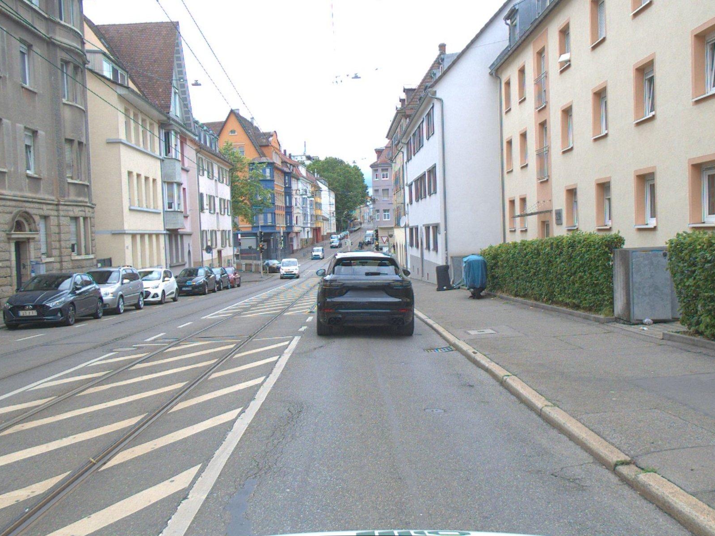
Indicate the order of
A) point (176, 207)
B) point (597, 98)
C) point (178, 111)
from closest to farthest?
point (597, 98), point (176, 207), point (178, 111)

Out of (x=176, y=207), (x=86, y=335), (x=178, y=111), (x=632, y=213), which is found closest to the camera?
(x=86, y=335)

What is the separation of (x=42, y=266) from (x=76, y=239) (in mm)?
8404

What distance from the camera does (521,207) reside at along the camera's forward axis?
103 ft

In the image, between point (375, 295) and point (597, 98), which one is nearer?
point (375, 295)

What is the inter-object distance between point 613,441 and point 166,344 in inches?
423

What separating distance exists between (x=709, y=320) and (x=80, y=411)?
800 centimetres

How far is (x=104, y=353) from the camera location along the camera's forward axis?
13403 millimetres

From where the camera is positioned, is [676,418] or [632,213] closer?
[676,418]

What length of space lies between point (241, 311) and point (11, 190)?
9837 mm

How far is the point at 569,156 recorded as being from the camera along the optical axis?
24277mm

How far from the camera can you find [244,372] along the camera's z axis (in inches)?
400

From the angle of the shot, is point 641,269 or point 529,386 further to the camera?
point 641,269

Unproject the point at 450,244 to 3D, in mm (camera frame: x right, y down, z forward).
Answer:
(4560, -1124, 35316)

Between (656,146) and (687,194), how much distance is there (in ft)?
6.31

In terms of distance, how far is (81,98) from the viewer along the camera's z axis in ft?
108

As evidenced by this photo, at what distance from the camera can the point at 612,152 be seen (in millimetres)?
20268

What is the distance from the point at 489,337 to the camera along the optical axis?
12.8 meters

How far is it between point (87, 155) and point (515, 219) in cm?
2019

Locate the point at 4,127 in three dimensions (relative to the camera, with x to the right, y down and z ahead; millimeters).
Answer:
(-12722, -4845, 26344)

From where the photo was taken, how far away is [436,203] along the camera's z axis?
121 ft

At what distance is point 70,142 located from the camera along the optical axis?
105 feet

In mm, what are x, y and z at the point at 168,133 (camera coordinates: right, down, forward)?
(-12455, -8478, 47902)
